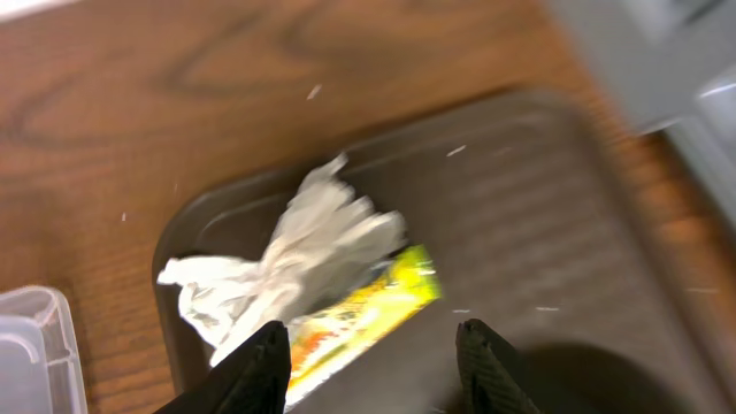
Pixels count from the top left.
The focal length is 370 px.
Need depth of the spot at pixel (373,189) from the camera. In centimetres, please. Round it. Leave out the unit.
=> 25
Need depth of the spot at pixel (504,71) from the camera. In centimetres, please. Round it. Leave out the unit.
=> 28
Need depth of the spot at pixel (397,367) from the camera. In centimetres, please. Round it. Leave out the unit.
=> 22
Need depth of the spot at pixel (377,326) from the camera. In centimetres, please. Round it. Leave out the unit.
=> 21
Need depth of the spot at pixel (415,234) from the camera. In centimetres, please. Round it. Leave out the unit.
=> 25
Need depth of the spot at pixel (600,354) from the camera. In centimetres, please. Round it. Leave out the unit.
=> 23
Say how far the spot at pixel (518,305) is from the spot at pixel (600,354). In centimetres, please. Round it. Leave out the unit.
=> 6
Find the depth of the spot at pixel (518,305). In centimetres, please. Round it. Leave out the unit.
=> 23
